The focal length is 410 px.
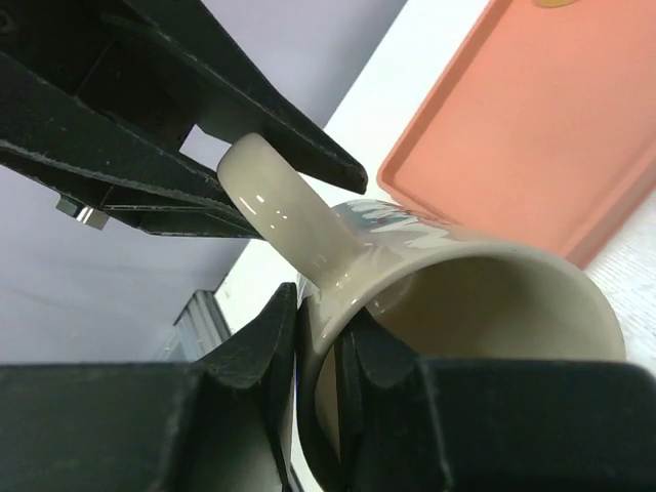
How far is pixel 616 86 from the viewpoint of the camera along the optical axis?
33.8 centimetres

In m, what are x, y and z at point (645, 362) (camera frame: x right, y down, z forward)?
(0.233, 0.086, 0.291)

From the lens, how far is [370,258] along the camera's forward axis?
0.364 feet

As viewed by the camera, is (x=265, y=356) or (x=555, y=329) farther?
(x=555, y=329)

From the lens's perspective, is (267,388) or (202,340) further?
(202,340)

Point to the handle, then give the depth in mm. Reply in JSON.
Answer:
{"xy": [278, 210], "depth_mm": 108}

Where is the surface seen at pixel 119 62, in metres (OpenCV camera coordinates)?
(-0.069, -0.061, 0.133)

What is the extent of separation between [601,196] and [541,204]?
4.5 cm

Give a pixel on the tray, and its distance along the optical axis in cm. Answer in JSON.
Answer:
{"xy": [533, 124], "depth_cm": 37.9}

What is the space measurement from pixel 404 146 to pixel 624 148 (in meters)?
0.210

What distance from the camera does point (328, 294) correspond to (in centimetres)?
11.2

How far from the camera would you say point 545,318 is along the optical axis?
134 mm

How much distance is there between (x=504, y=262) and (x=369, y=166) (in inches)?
15.97

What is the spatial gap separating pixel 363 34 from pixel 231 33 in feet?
0.678

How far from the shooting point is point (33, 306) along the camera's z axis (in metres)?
0.612

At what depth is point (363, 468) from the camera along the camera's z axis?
2.71 inches

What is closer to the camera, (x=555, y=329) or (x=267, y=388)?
(x=267, y=388)

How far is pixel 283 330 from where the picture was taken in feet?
0.320

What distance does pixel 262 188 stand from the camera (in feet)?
0.355
